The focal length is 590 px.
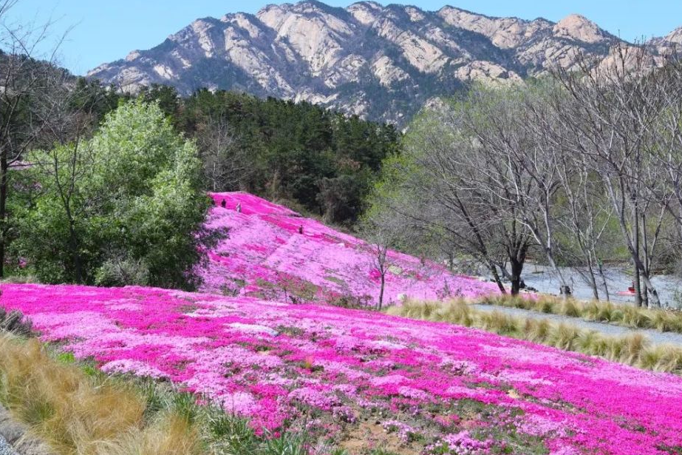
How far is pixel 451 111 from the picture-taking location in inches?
949

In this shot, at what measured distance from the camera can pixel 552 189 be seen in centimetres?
2040

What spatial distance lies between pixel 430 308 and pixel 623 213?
21.5 ft

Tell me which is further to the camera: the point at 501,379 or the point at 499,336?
the point at 499,336

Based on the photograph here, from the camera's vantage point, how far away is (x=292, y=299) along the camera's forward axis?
2351 centimetres

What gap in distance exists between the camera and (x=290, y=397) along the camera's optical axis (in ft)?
20.8

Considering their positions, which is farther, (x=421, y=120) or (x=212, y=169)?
(x=212, y=169)

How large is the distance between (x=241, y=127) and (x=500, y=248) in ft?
173

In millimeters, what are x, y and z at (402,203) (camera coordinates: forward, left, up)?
(28226, -2943, 1168)

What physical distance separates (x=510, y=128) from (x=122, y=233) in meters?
13.9

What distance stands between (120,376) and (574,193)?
17475mm

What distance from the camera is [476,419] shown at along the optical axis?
20.2ft

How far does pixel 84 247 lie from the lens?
2067 centimetres

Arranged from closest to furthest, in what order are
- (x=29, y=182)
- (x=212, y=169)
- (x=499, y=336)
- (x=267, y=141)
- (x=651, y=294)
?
1. (x=499, y=336)
2. (x=651, y=294)
3. (x=29, y=182)
4. (x=212, y=169)
5. (x=267, y=141)

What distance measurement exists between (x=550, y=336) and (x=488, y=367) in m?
5.90

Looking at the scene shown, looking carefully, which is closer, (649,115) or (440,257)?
(649,115)

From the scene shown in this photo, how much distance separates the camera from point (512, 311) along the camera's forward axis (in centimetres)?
1927

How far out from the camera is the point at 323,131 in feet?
249

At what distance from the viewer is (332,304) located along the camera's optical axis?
24134mm

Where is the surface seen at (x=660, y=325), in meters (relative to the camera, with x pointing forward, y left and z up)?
(14.74, -8.08, -2.48)

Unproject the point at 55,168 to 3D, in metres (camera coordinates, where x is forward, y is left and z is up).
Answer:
(20.05, 9.64, 1.99)

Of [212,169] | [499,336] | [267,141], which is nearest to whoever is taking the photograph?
[499,336]

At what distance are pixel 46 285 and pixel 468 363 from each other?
11.5m
